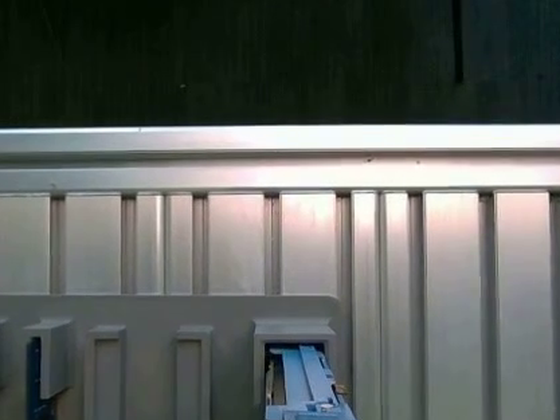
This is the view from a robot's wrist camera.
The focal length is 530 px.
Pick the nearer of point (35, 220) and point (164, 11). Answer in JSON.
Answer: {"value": "point (35, 220)"}
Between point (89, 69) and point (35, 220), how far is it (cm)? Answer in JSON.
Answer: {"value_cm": 91.5}
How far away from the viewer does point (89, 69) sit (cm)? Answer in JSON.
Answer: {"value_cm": 111.5}
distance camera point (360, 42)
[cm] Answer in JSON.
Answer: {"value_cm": 113.2}
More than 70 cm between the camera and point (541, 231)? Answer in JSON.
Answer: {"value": false}
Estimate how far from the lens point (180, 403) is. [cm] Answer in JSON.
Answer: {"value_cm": 26.9}
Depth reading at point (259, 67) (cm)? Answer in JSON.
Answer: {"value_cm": 112.1}
